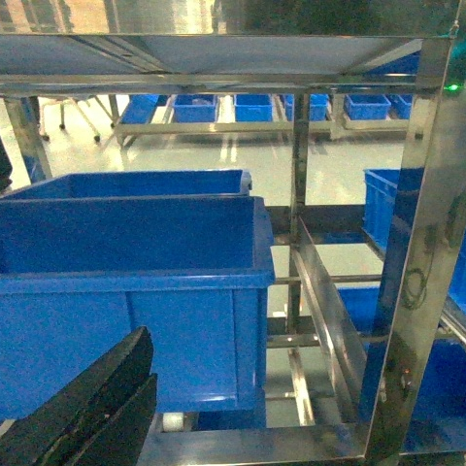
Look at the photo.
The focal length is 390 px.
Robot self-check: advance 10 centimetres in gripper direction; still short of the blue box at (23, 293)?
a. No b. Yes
b. Yes
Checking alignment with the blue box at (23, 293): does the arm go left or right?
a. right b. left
b. left
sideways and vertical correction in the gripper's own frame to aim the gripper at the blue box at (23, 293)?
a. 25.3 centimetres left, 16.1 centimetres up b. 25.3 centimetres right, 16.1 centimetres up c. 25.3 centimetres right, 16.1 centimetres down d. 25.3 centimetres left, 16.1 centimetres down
d. 25.3 centimetres left, 16.1 centimetres down
